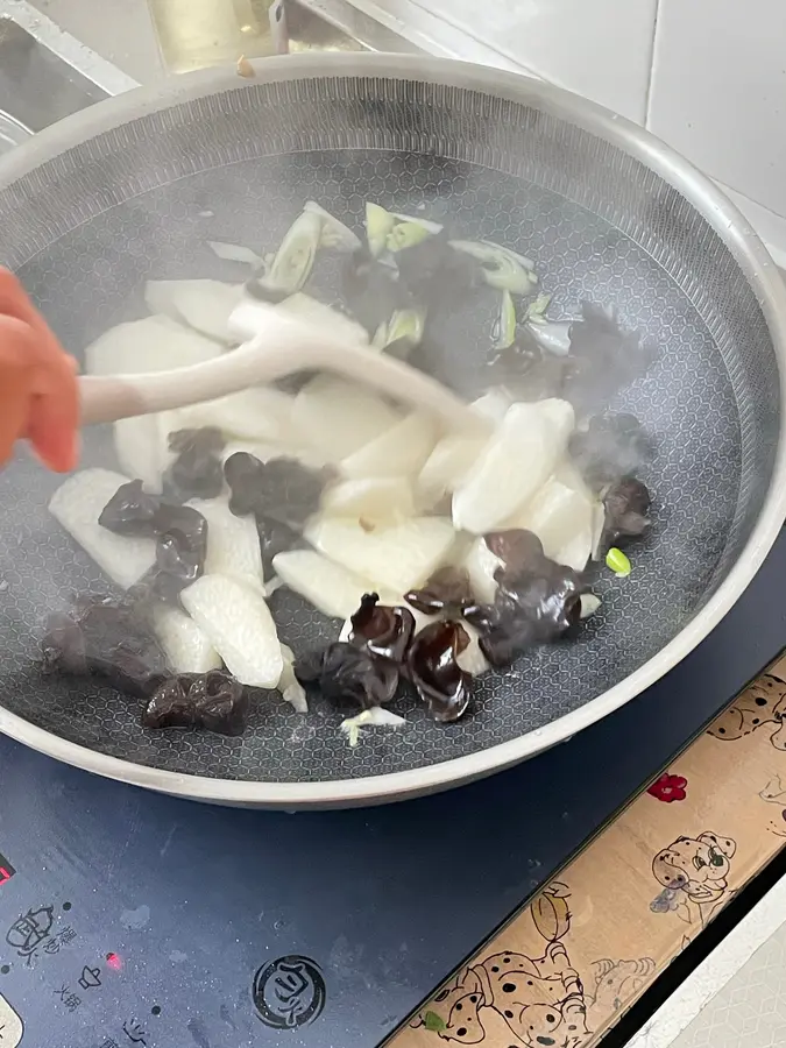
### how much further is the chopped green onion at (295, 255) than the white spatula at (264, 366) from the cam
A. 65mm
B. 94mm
B

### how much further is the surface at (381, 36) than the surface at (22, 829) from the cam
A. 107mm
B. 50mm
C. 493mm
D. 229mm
D

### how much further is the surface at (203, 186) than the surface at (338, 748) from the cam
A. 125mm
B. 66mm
A

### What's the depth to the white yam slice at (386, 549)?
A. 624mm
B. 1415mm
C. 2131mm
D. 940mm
A

